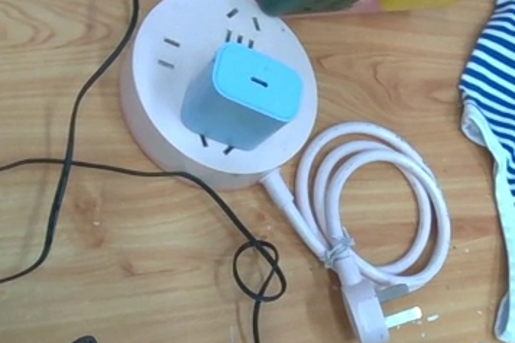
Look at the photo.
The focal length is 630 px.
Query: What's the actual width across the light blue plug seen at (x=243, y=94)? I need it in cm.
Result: It's about 4.5 centimeters across.
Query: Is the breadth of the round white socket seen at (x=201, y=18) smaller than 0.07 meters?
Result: Nope
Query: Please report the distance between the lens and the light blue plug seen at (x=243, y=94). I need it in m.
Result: 0.269 meters.
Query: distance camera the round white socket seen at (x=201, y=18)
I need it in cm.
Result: Around 31.5 centimeters.
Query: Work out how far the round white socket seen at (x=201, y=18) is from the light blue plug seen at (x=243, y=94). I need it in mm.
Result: About 73 millimeters apart.
